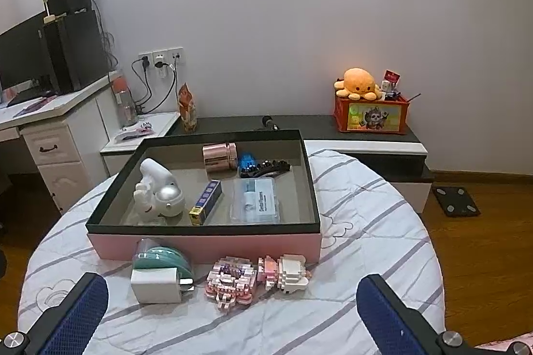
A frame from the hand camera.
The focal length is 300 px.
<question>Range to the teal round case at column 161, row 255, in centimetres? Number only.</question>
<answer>30.6</answer>
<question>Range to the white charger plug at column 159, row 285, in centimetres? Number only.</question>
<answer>28.7</answer>
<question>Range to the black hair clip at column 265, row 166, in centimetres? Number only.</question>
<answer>46.1</answer>
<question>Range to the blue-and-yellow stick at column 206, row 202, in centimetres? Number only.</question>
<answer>40.4</answer>
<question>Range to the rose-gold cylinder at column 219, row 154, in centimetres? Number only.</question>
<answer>47.4</answer>
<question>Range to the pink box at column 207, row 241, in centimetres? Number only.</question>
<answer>32.1</answer>
